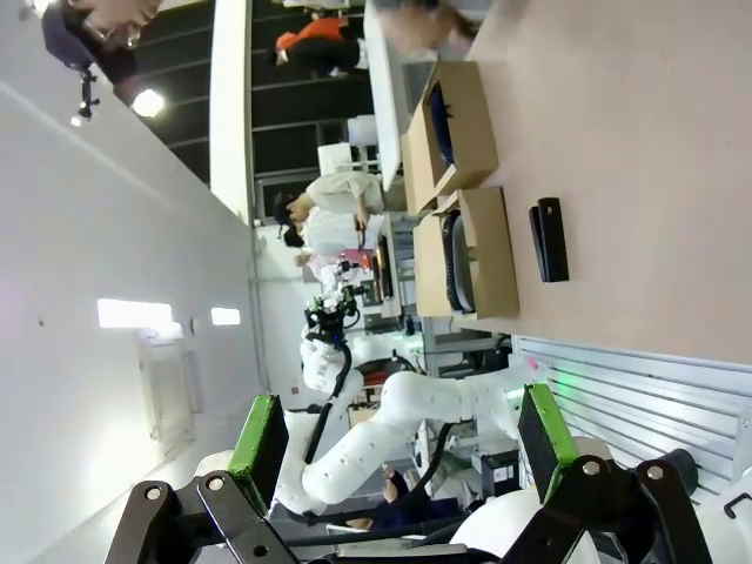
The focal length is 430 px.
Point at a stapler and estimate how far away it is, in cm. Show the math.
Pixel: (549, 237)
Endpoints: (543, 197), (554, 283)
Apparent span = √((554 - 543)² + (283 - 197)²) = 87 px
True span ≈ 12.2 cm
Depth = focal length × true span / apparent span = 430 × 12.2 / 87 = 60.3 cm
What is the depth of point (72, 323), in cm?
180.9
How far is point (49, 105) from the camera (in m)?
1.641
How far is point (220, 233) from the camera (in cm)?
465.6
